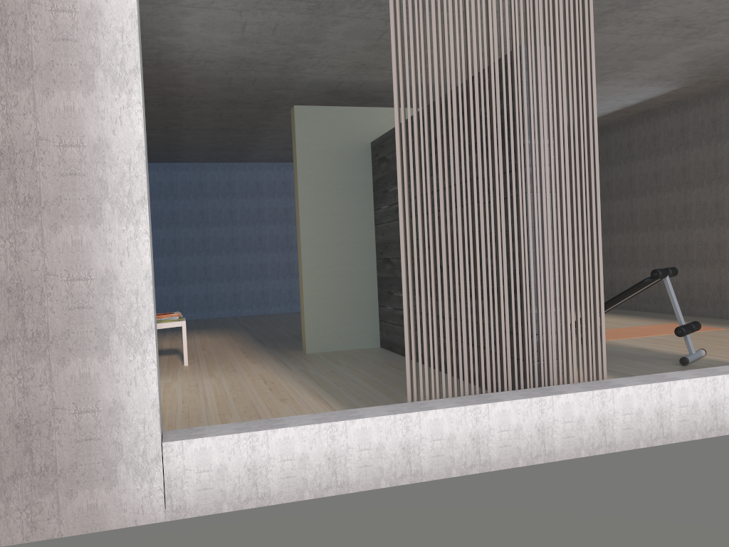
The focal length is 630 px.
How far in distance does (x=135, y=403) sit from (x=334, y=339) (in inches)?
162

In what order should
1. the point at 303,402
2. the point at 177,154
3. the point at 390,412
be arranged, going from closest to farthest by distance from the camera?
the point at 390,412 < the point at 303,402 < the point at 177,154

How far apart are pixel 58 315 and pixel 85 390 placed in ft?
0.99

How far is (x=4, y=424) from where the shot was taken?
231 cm

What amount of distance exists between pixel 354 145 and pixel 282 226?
5284 mm

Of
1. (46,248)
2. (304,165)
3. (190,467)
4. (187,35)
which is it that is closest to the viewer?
(46,248)

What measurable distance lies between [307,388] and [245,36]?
112 inches

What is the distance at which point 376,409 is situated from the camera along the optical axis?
2.85 metres

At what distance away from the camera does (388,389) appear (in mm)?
4516

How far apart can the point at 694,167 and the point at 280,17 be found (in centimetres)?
579

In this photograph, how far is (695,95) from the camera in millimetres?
7857

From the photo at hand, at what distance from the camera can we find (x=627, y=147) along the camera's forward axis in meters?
9.08

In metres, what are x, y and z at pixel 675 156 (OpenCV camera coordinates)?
(4.05, -1.52, 8.21)

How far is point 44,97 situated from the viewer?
2.33 meters

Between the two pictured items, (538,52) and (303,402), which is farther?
(303,402)

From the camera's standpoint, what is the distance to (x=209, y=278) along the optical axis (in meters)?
11.3

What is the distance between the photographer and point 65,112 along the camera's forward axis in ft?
7.72

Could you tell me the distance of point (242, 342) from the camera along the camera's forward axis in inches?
297

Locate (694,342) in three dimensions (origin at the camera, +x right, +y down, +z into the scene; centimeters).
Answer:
(313, 65, 599)

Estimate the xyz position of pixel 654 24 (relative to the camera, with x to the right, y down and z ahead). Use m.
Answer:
(2.41, -2.07, 5.24)

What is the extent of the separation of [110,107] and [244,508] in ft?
5.44

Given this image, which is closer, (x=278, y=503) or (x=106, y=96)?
(x=106, y=96)

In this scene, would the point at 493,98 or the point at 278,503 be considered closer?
the point at 278,503
